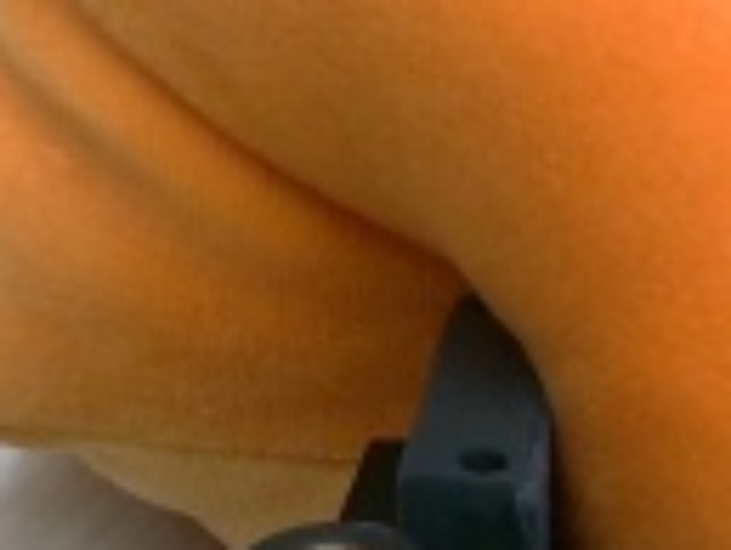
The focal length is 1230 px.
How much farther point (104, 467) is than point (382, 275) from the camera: 3.0 cm.
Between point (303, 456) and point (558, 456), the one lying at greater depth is point (303, 456).
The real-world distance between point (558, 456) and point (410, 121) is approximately 2.4 cm.
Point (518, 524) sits 7.3 cm from the camera.
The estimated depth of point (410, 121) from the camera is 7.8 cm.
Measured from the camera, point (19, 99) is 9.7 cm away.
